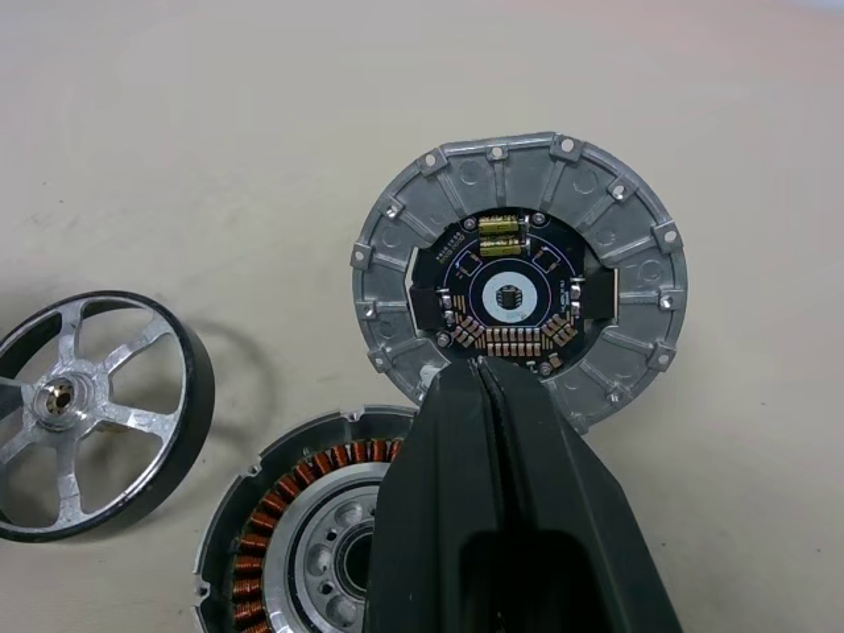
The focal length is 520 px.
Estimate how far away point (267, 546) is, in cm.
14.6
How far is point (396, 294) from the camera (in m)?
0.151
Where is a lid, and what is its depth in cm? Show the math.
Location: (522, 284)
Edges: (355, 243), (684, 303)
Apparent span = sqrt((684 - 355)^2 + (303 - 243)^2) = 334 px
True span: about 8.9 cm
Depth = focal length * true span / apparent span = 520 * 8.9 / 334 = 13.9 cm
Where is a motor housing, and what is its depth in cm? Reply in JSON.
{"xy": [297, 533], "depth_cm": 14.9}
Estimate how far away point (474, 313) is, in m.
0.153
